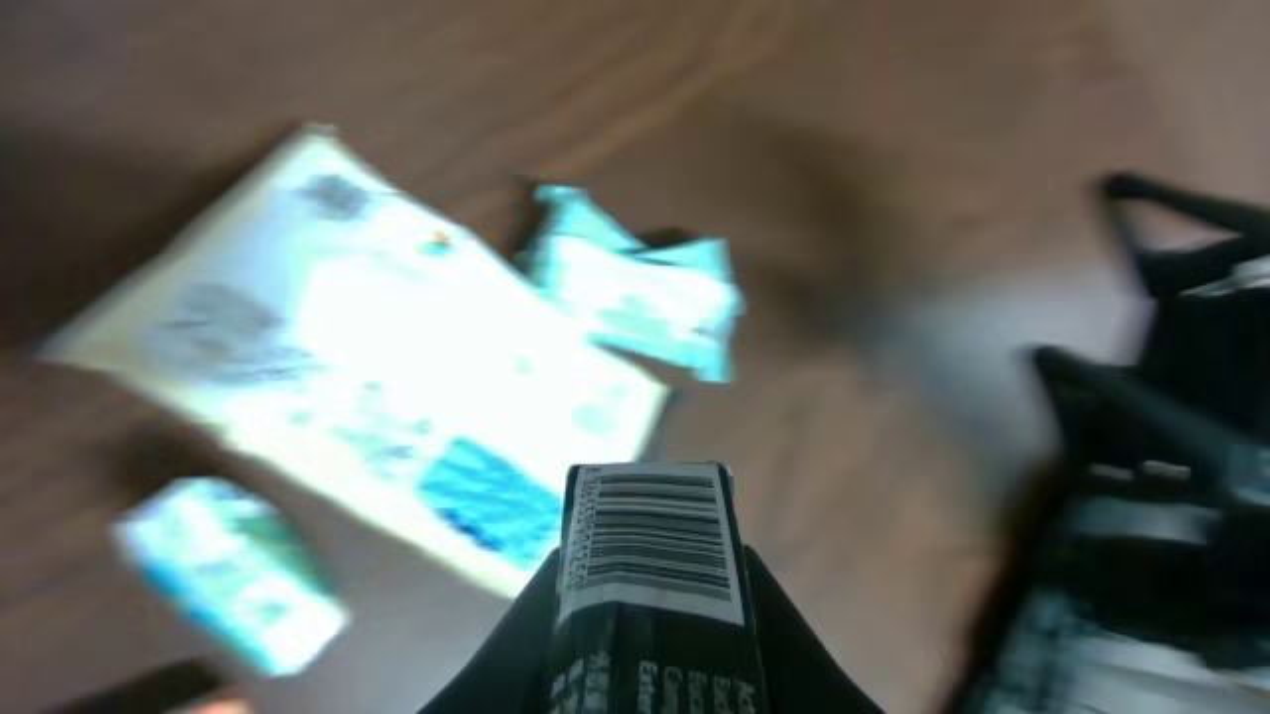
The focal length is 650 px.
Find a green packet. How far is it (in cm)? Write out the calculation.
Location: (209, 544)
Edge pixels: (159, 494), (319, 654)
Size in pixels = √((319 − 159)² + (654 − 494)²) = 226 px
True size ≈ 7.5 cm
Depth = focal length × true size / size in pixels = 650 × 7.5 / 226 = 21.6 cm
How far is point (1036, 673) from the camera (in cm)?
41.1
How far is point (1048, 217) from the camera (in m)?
0.55
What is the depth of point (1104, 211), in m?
0.31
